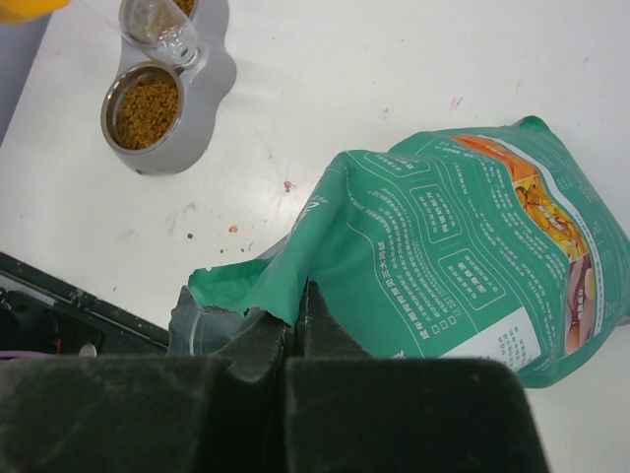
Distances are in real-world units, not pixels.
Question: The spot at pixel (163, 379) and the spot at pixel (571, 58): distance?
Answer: ~538 mm

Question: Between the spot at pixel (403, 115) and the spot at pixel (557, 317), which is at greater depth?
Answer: the spot at pixel (403, 115)

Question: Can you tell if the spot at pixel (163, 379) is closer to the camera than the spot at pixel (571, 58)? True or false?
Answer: true

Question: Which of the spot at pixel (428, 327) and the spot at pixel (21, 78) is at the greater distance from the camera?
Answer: the spot at pixel (21, 78)

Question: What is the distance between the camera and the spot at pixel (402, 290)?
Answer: ~175 mm

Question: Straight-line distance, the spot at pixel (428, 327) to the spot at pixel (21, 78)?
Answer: ~855 mm

